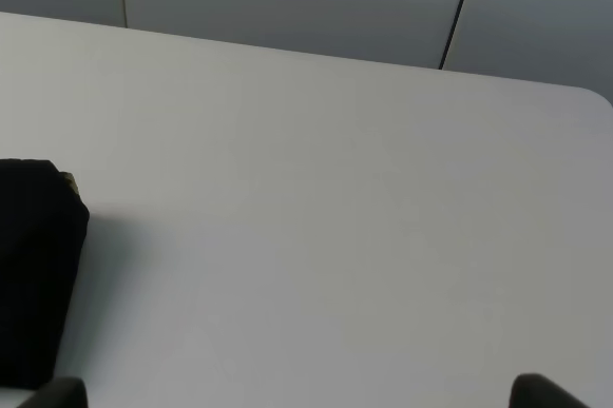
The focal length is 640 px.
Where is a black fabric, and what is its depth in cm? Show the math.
Location: (12, 215)
Edges: (13, 160), (13, 386)
Apparent size = 386 - 160 = 226 px
Actual size: about 13.8 cm
Depth = focal length * actual size / apparent size = 640 * 13.8 / 226 = 39.1 cm
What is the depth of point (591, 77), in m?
0.73
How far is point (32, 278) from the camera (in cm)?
38.4
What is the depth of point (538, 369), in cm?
43.5
